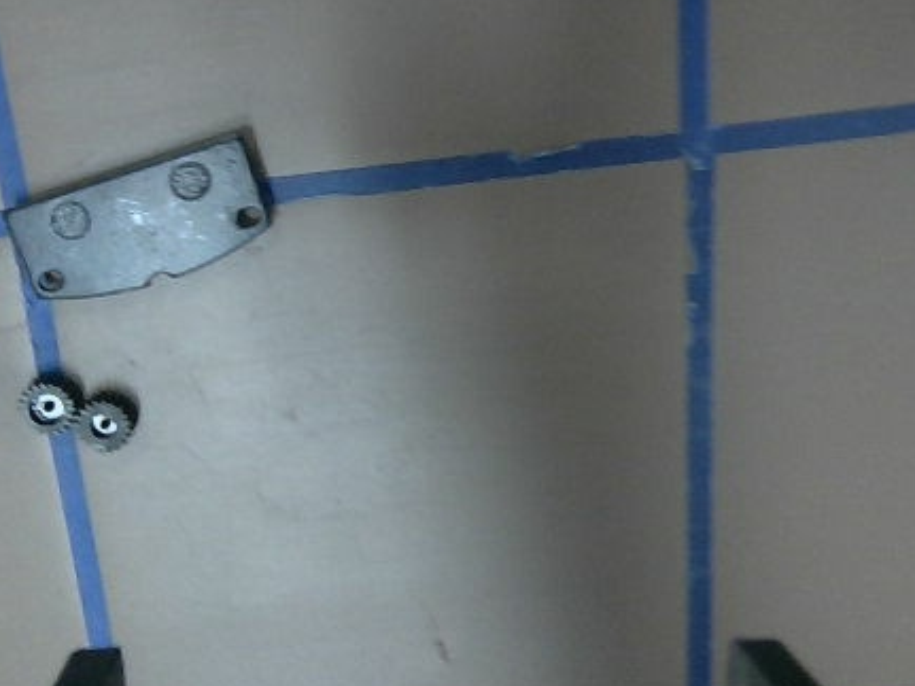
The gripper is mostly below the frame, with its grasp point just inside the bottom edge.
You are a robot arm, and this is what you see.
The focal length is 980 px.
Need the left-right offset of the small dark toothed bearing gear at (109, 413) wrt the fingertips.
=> 10.1cm to the left
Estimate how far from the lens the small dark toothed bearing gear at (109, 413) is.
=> approximately 36.6cm
